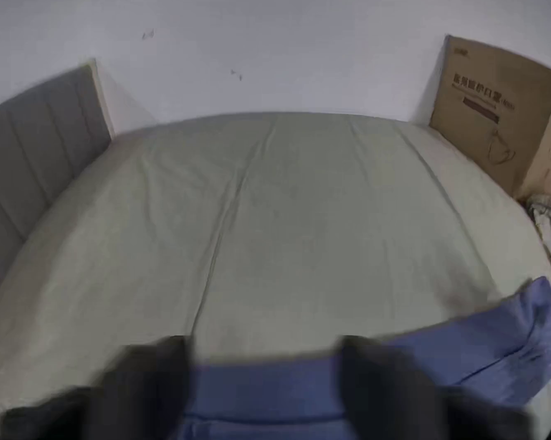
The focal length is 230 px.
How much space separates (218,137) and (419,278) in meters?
0.660

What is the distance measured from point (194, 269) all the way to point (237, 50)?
32.92 inches

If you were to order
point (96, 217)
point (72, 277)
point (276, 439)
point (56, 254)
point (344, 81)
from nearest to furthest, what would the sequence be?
point (276, 439) < point (72, 277) < point (56, 254) < point (96, 217) < point (344, 81)

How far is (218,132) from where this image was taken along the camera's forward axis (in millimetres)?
739

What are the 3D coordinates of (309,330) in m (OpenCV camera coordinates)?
(0.042, 0.131, 0.256)

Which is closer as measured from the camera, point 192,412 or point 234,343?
point 192,412

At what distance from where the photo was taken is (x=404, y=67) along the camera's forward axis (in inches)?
31.43

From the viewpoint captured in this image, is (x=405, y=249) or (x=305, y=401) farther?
(x=405, y=249)

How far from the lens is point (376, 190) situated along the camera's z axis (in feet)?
1.581

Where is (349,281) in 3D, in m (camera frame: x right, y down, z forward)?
(0.103, 0.084, 0.310)

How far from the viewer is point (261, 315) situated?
272 mm

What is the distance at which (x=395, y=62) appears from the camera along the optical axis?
2.588ft

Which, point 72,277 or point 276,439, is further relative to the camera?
point 72,277

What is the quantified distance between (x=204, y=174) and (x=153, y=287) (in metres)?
0.308

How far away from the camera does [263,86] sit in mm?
851

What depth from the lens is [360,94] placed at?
890 millimetres

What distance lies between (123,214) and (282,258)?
34.3 cm

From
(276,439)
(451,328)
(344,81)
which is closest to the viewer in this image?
(276,439)

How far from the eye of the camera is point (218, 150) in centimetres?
62.4

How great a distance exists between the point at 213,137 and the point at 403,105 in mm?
865

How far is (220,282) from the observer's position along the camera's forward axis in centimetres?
30.7

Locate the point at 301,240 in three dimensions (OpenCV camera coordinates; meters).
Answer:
(0.042, 0.032, 0.369)

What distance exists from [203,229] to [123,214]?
0.663ft
